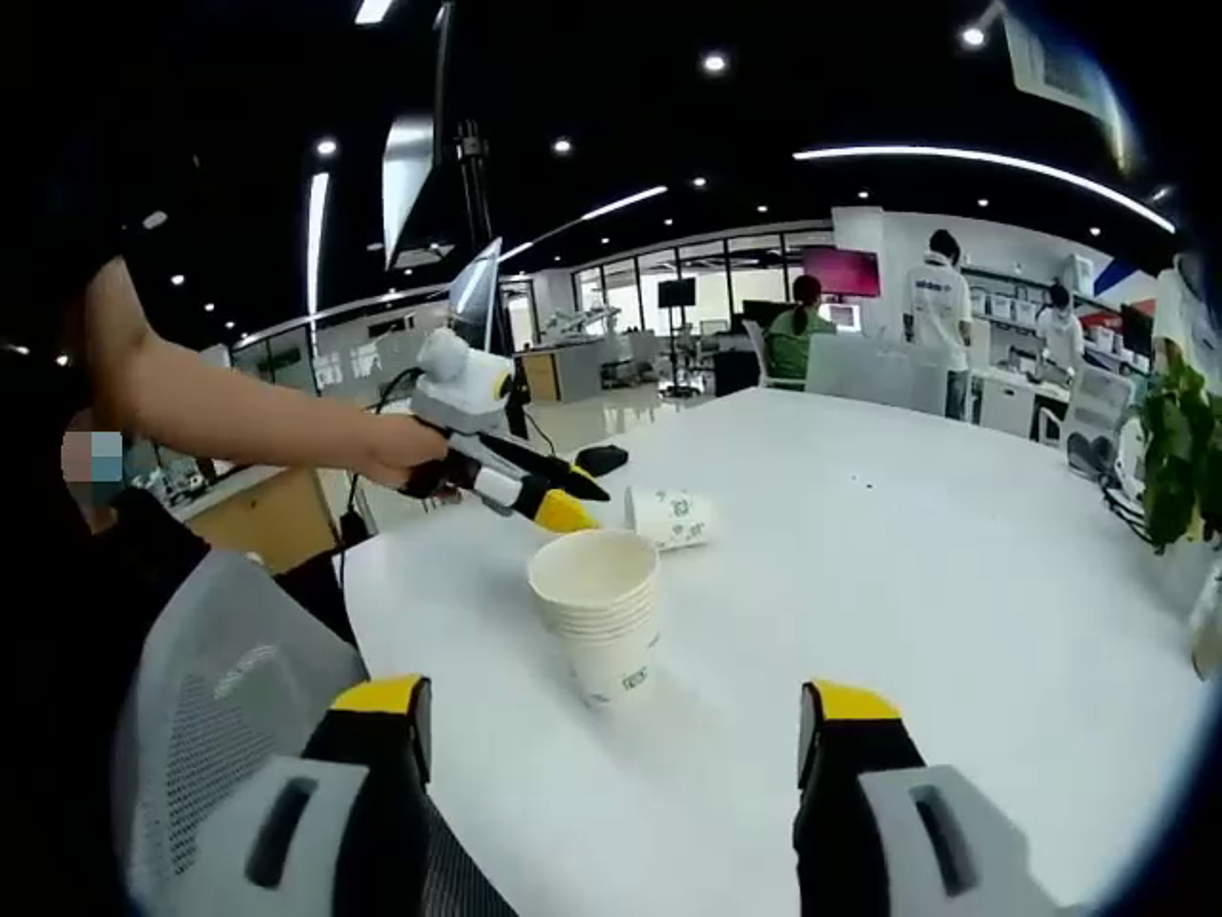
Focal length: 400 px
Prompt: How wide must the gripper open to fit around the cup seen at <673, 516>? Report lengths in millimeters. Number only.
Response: 57

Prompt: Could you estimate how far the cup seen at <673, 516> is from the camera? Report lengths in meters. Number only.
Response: 0.388

